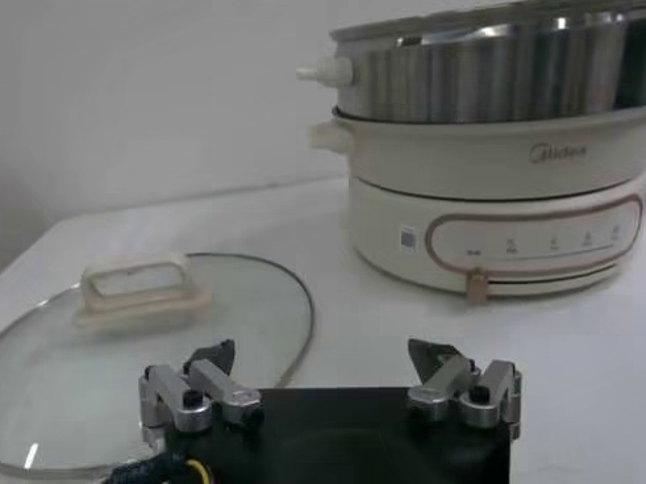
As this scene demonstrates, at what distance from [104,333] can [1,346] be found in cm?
9.1

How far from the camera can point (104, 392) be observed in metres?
0.30

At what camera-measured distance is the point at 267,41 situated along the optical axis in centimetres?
64.8

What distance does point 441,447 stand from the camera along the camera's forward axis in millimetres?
142

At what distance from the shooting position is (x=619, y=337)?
0.32 m

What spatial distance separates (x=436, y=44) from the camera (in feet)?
0.98

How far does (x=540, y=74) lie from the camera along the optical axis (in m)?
0.29

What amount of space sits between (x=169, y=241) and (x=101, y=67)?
0.29m

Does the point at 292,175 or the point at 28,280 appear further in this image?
the point at 292,175

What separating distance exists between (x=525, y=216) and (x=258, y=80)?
0.48 meters

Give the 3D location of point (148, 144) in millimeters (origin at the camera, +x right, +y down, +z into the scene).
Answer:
(-279, -156, 674)

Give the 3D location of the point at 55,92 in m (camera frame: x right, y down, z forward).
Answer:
(-0.399, -0.223, 0.622)

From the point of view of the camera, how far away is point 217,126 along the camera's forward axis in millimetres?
683

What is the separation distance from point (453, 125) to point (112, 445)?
1.013 feet

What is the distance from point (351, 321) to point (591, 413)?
0.17 meters

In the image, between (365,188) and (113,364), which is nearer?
(113,364)

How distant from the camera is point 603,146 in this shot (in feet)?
1.03

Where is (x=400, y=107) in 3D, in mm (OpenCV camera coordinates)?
(59, -103, 335)

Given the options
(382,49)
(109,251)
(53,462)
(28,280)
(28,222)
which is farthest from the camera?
(28,222)

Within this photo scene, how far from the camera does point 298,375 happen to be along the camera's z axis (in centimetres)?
30.7

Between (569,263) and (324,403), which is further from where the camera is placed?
(569,263)

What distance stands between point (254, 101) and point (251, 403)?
598 millimetres

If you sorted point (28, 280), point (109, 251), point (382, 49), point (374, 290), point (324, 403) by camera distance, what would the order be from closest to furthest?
point (324, 403) → point (382, 49) → point (374, 290) → point (28, 280) → point (109, 251)
